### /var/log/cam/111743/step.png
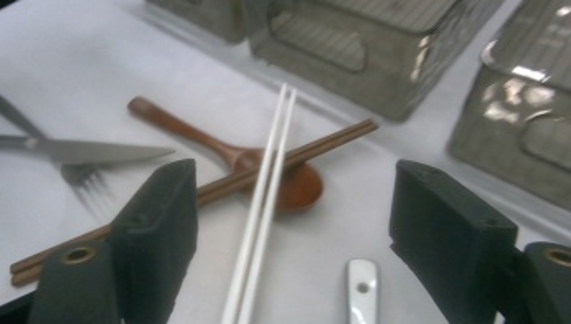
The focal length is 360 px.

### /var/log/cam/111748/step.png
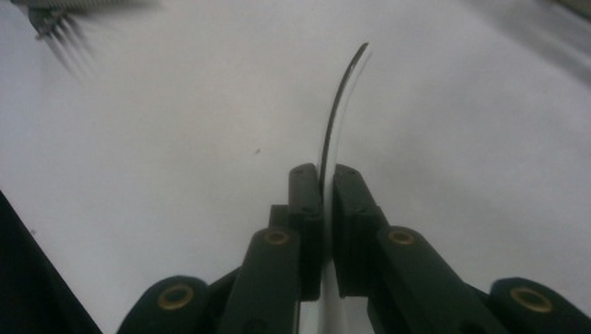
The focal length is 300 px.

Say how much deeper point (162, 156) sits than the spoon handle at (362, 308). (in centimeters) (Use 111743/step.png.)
The depth offset of point (162, 156) relative to the spoon handle at (362, 308) is 7.2 cm.
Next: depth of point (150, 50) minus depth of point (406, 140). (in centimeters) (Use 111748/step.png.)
The extra depth of point (150, 50) over point (406, 140) is 3.2 cm.
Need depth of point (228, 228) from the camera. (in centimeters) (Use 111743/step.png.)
Point (228, 228) appears at a camera distance of 22.6 cm.
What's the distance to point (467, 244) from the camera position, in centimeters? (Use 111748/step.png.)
The distance between the lens and point (467, 244) is 12.7 cm.
